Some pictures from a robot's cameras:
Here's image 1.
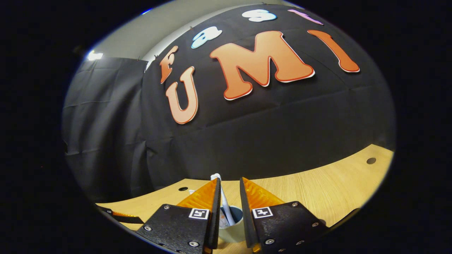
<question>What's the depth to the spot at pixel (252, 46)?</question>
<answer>34.7 centimeters or so.</answer>
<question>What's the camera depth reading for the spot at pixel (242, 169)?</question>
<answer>The depth is 50.5 centimeters.</answer>
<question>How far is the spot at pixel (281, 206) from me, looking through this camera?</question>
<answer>The spot at pixel (281, 206) sits about 6.1 centimeters away.</answer>
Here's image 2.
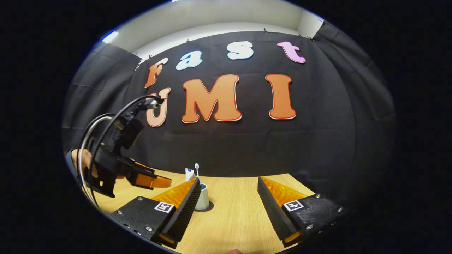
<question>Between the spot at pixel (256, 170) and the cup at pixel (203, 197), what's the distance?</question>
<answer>I'd say 39.9 centimeters.</answer>
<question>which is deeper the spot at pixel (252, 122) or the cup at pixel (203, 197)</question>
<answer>The spot at pixel (252, 122) is the farther one.</answer>
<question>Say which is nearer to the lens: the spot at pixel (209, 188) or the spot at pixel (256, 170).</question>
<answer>The spot at pixel (209, 188), it seems.</answer>
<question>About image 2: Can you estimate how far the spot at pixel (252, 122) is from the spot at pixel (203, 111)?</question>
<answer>Roughly 30.0 centimeters in a straight line.</answer>
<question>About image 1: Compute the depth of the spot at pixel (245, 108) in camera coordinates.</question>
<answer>The camera is 43.7 centimeters from the spot at pixel (245, 108).</answer>
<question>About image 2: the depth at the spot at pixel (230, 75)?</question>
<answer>The camera is 61.9 centimeters from the spot at pixel (230, 75).</answer>
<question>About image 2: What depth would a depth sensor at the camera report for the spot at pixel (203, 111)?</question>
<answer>About 66.8 centimeters from the camera.</answer>
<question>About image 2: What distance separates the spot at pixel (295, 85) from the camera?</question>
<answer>It's about 53.0 centimeters away.</answer>
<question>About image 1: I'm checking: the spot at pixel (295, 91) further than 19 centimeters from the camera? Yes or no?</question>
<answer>yes</answer>
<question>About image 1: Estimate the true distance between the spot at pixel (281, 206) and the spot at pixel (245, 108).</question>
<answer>I get 41.2 centimeters.</answer>
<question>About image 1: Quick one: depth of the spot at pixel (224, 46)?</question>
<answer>That's 40.9 centimeters.</answer>
